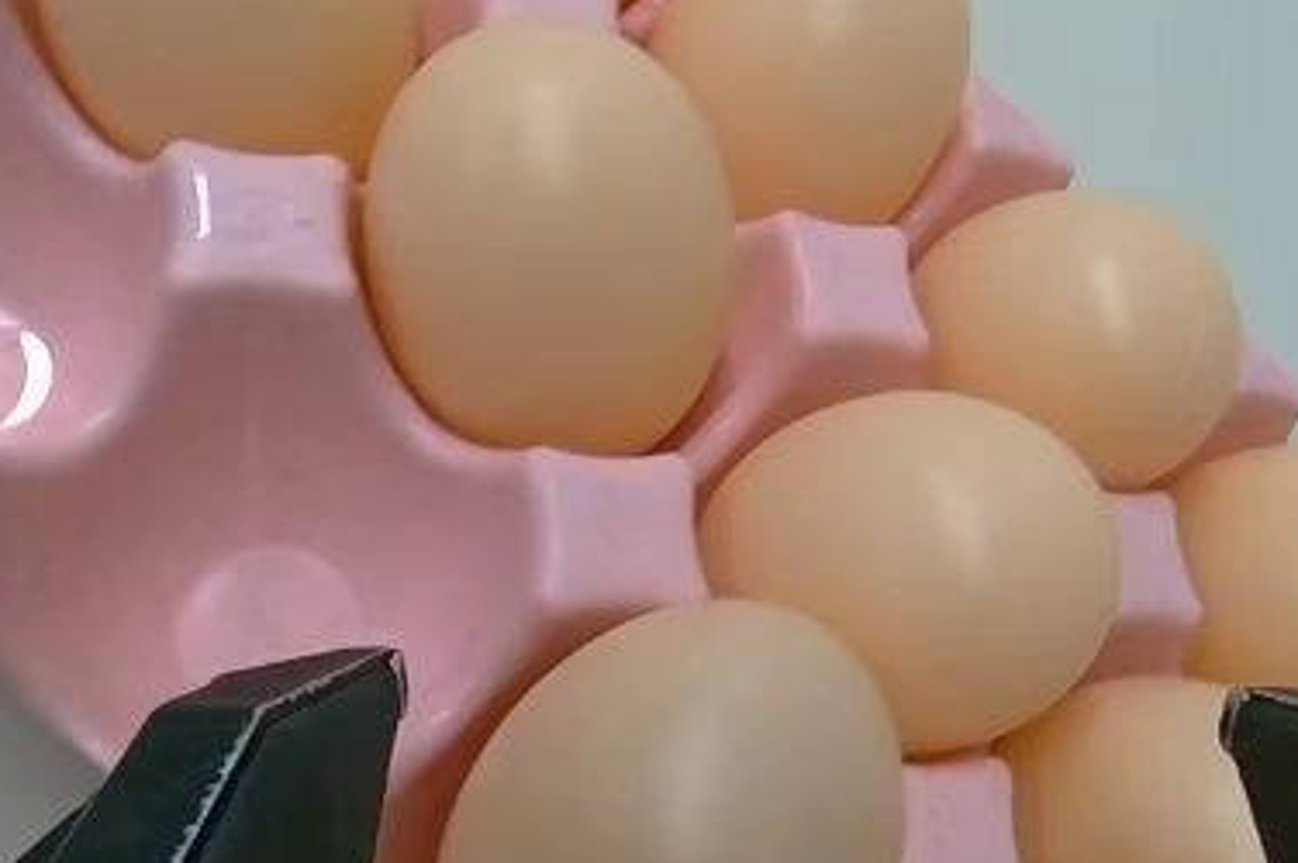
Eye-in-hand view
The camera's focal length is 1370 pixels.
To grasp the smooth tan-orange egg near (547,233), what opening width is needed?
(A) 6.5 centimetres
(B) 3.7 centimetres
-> (B) 3.7 centimetres
